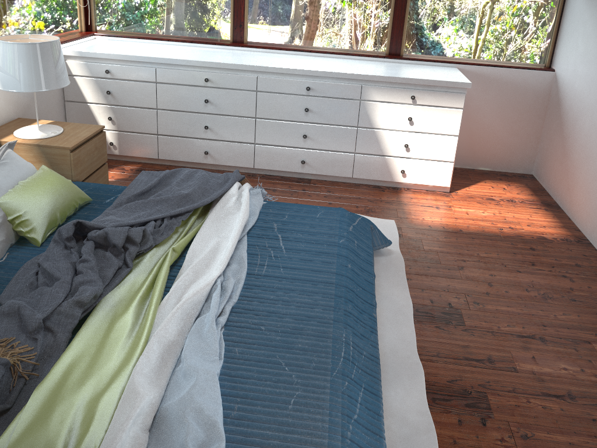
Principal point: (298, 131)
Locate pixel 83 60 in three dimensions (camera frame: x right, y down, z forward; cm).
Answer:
(-165, -54, 391)

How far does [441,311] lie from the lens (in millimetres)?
2572

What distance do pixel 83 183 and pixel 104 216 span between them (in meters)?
0.75

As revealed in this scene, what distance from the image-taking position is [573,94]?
378cm

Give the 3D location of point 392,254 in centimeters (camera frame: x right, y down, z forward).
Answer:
(56, 73, 303)

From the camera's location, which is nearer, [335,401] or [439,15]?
[335,401]

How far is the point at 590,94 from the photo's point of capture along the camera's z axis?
352cm

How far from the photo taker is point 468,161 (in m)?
4.45

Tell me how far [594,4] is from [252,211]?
9.23ft

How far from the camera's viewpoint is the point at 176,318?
1848 mm

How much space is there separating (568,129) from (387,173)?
4.55 ft

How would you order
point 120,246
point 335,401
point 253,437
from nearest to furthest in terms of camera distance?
point 253,437, point 335,401, point 120,246

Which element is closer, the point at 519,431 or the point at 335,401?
the point at 335,401

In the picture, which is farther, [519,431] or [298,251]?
[298,251]

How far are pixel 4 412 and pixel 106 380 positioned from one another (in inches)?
11.6

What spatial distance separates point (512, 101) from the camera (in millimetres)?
4247

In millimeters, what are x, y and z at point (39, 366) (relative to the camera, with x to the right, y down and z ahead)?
(-839, 758, 1646)

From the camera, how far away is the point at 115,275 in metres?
2.06

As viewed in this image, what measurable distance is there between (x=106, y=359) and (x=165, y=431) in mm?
332

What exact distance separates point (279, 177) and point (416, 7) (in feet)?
5.88

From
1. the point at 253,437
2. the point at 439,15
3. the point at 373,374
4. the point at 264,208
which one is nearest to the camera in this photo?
the point at 253,437

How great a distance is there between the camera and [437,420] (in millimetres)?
1946

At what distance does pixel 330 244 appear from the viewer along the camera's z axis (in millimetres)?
2540
